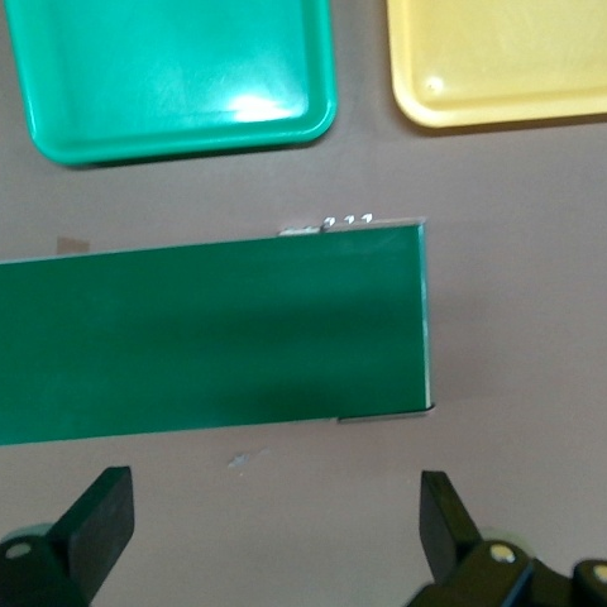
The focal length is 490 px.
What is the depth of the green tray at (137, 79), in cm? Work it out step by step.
True size ≈ 25.4 cm
Opposite edges: (20, 82), (334, 82)
Size in pixels = 334 - 20 = 314 px
Depth = focal length · true size / size in pixels = 490 · 25.4 / 314 = 39.6 cm
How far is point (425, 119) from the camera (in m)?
0.396
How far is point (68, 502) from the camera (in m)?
0.488
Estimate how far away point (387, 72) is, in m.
0.415
